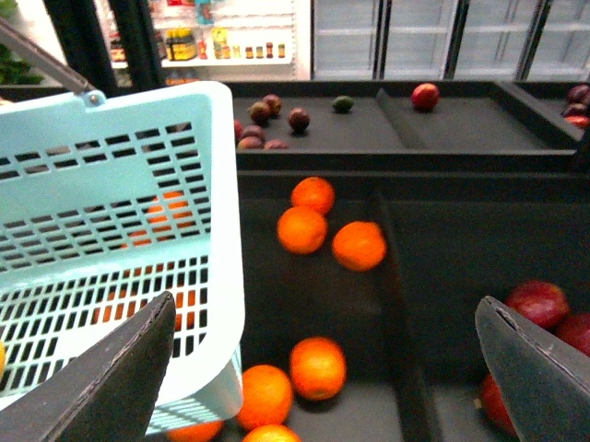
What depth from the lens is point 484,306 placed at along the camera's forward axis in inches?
3.86

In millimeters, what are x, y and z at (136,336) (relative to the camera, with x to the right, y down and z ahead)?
(-35, 24, 80)

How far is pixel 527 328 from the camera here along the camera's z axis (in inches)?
3.31

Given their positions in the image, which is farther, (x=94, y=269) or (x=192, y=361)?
(x=94, y=269)

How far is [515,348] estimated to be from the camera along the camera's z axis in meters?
0.084

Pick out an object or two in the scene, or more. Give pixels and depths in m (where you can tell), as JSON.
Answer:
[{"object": "divider", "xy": [396, 305]}, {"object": "basket wall", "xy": [121, 184], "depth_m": 0.391}]

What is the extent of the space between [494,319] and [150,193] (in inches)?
14.99

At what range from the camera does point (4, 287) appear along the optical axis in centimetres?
42.9

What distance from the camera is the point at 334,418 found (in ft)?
1.532

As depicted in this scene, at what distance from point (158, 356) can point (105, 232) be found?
377 millimetres

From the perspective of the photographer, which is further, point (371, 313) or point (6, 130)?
point (371, 313)

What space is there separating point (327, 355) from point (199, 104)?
13.53 inches

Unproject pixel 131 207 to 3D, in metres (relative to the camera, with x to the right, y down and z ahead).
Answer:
(-0.181, -0.020, 0.405)

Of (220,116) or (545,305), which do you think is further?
(545,305)

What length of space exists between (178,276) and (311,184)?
0.356 metres

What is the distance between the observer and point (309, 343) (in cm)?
49.8

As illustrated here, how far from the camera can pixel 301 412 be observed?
18.53 inches

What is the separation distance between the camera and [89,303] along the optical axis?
0.412 m
